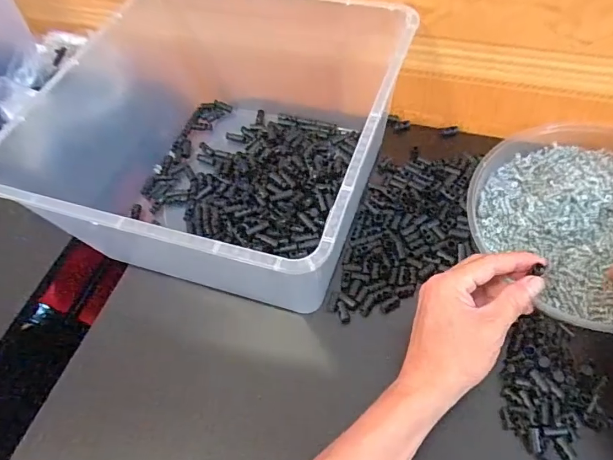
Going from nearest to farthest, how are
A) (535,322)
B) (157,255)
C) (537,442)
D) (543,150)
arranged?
(537,442) < (535,322) < (157,255) < (543,150)

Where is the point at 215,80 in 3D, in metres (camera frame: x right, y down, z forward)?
(-0.114, -0.186, 0.560)

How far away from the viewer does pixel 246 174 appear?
46.9cm

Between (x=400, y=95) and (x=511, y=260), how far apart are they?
0.26 metres

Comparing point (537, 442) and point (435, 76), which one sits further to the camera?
point (435, 76)

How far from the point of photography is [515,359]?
0.34 m

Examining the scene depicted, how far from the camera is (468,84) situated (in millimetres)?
463

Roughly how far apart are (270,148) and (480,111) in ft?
0.80

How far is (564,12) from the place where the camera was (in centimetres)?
37.2

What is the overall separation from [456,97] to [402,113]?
0.06 meters

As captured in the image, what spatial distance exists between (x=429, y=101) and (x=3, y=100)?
503mm

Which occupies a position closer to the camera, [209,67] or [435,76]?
[435,76]

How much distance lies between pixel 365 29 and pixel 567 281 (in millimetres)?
317

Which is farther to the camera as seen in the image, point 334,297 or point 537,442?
point 334,297

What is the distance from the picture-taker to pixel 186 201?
0.49m

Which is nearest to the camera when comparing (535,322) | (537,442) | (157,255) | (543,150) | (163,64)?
(537,442)

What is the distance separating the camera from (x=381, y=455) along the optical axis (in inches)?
10.91

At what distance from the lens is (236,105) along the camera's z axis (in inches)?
22.86

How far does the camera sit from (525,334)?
1.171 ft

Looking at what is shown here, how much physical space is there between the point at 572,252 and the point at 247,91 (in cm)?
42.7

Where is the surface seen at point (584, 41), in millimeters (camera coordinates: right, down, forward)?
(252, -169, 382)

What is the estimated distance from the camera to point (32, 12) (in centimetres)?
57.9

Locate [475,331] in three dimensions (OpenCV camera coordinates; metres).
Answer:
(0.123, 0.074, 0.297)
